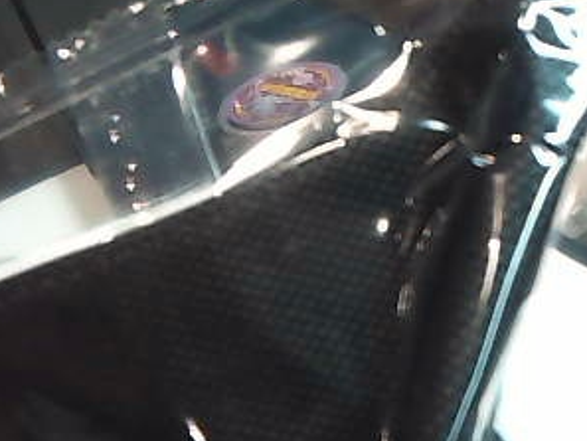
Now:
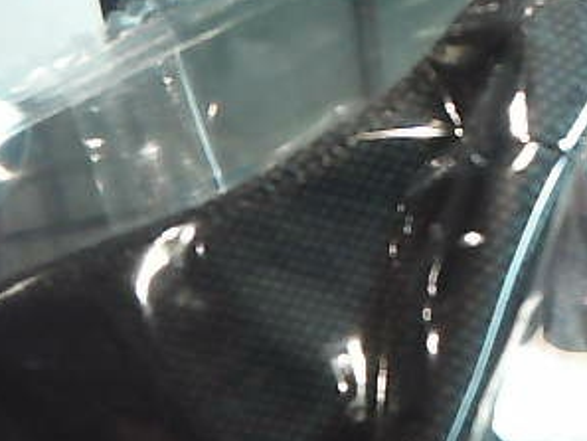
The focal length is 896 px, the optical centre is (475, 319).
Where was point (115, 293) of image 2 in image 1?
moved
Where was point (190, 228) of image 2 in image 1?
moved
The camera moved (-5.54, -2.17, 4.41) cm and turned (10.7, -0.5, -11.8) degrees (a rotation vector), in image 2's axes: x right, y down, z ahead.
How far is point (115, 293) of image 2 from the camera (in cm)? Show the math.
In image 1: it moved, so can't triangulate
Depth: about 9.8 cm
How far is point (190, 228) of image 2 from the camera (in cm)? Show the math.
In image 1: it moved, so can't triangulate
Depth: about 10.0 cm
